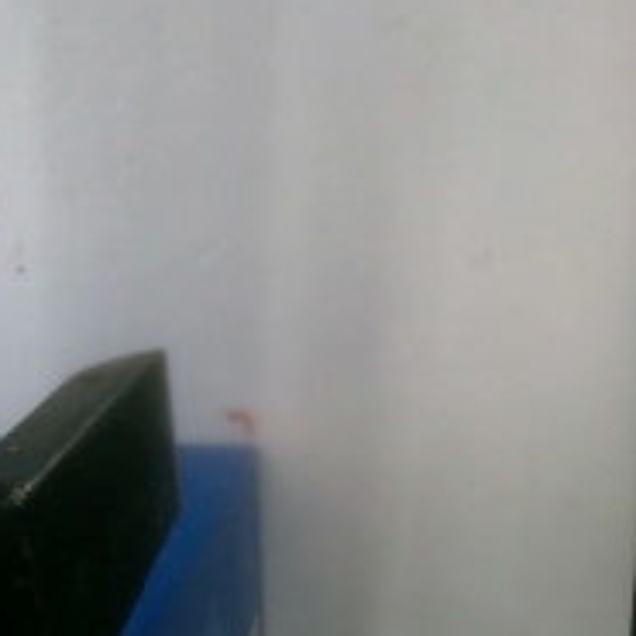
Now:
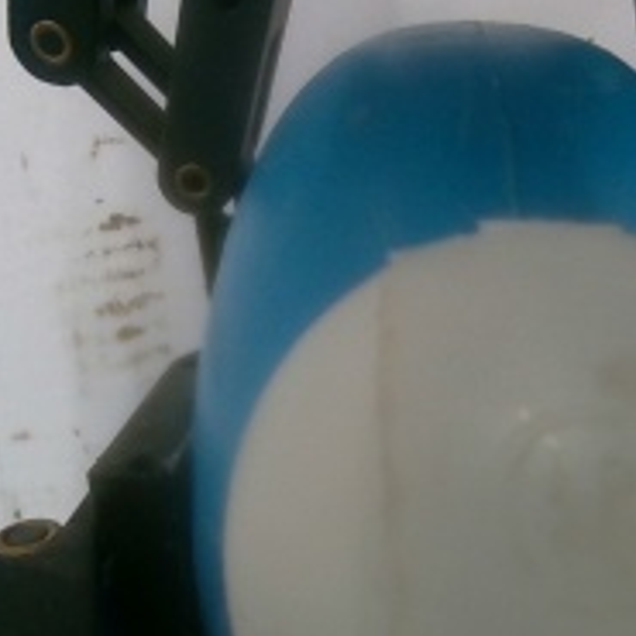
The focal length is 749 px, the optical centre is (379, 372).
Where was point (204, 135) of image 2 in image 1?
moved
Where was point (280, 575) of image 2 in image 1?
out of view
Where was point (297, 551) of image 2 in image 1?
out of view
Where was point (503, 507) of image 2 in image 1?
out of view
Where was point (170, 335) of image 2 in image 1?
out of view
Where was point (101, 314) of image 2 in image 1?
out of view
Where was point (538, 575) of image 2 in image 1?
out of view
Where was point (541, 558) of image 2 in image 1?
out of view
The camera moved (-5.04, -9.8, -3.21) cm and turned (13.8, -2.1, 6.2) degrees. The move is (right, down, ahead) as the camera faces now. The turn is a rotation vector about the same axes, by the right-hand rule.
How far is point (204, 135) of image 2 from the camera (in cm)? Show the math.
Match in image 1: it moved, so can't triangulate
Depth by eye ≈ 9.3 cm
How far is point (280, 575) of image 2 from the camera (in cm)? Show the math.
Match in image 1: out of view, so can't triangulate
Depth by eye ≈ 6.2 cm
